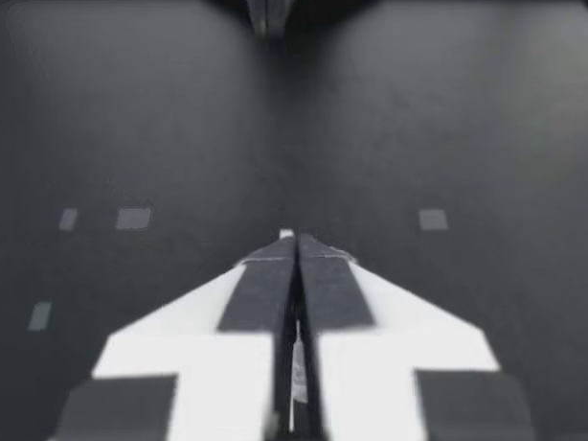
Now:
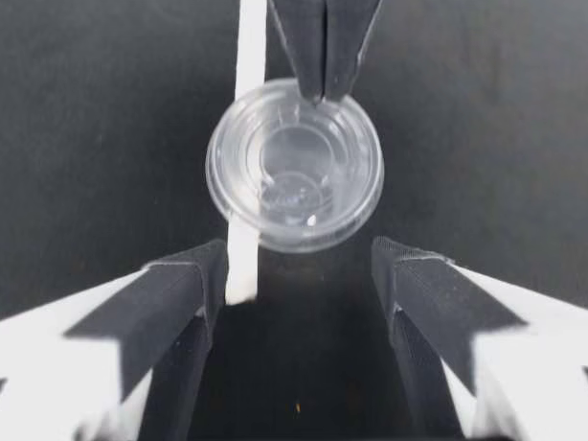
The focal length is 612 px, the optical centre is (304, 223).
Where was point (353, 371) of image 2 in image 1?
out of view
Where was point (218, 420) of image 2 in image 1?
out of view
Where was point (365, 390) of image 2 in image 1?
out of view
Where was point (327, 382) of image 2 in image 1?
out of view
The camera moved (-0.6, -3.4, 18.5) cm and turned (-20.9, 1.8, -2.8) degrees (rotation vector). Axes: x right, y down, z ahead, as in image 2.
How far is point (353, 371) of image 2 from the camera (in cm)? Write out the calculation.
Same point in image 1: out of view, so can't triangulate
Estimated depth: about 17.0 cm
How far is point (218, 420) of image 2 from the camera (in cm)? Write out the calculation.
Same point in image 1: out of view, so can't triangulate
Estimated depth: about 16.4 cm
